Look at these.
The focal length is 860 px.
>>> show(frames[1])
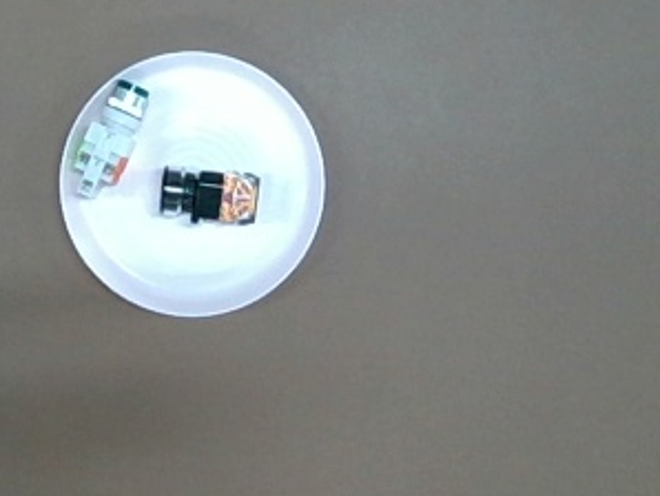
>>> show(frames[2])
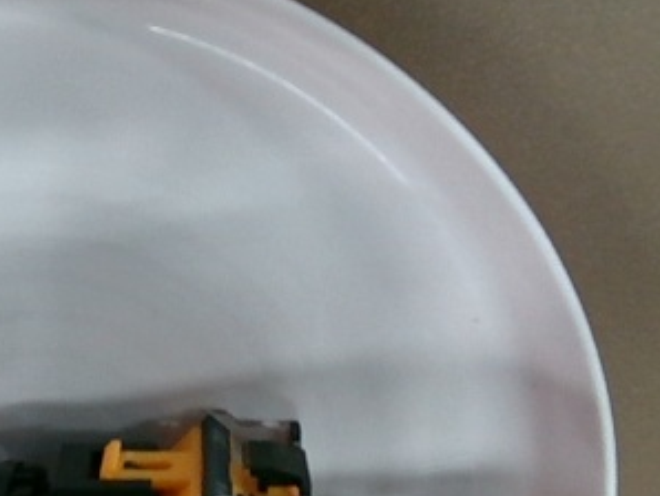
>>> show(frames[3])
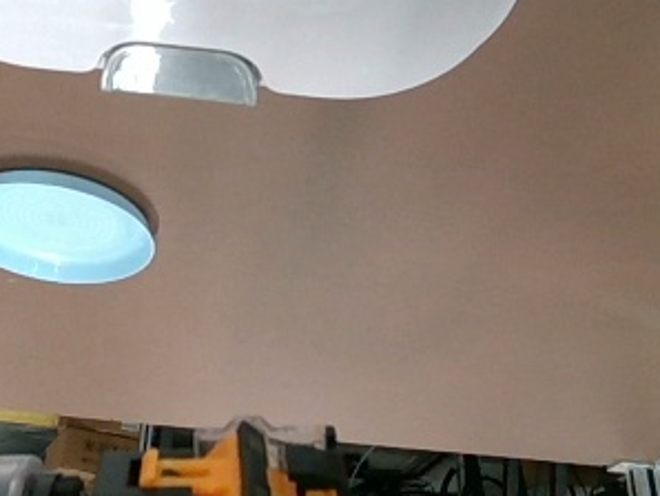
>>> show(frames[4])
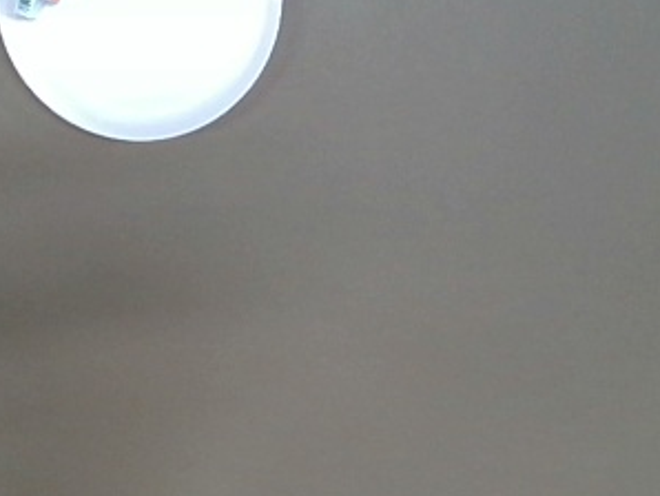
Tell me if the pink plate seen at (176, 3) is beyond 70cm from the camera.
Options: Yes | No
No
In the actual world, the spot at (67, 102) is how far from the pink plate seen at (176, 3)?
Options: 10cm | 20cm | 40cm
10cm
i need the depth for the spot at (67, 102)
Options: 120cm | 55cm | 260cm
55cm
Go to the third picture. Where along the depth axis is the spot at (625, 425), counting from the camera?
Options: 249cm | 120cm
120cm
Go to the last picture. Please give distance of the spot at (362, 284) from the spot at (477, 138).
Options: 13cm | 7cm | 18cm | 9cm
13cm
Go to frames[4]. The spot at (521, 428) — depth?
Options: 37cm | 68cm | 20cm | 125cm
68cm
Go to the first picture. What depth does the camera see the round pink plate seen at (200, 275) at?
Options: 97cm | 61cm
61cm
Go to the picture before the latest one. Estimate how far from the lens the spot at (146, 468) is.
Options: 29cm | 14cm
14cm
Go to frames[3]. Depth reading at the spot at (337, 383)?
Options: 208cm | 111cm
111cm
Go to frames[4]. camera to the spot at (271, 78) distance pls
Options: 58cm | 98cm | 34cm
58cm
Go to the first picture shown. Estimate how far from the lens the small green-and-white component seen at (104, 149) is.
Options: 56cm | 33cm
56cm
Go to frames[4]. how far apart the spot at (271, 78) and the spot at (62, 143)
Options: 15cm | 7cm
15cm
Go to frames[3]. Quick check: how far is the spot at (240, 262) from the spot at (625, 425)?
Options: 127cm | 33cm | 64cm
64cm
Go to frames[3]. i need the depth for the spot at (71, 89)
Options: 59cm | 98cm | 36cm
59cm
